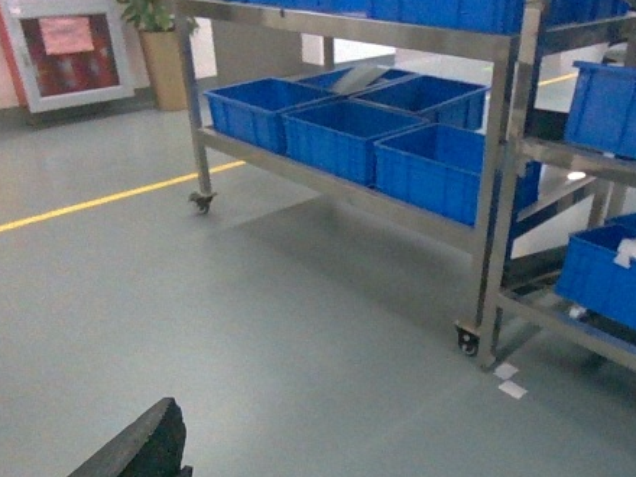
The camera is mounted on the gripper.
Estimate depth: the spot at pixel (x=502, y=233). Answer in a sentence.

The range from the camera to the spot at pixel (x=502, y=233) is 1.44 m.

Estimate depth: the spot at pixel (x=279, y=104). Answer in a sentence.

The range from the camera to the spot at pixel (x=279, y=104) is 2.62 m.

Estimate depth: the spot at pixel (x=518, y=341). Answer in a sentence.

The range from the camera to the spot at pixel (x=518, y=341) is 1.73 m.

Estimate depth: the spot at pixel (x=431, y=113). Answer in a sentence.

The range from the camera to the spot at pixel (x=431, y=113) is 2.16 m.

